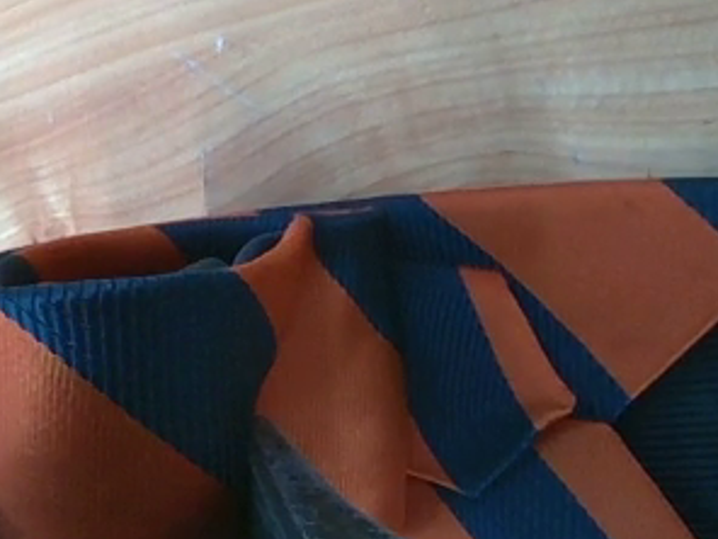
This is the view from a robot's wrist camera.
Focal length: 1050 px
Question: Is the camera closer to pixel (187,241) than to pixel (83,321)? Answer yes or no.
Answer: no

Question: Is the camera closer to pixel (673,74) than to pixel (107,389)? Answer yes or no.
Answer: no

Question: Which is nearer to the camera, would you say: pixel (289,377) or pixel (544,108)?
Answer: pixel (289,377)

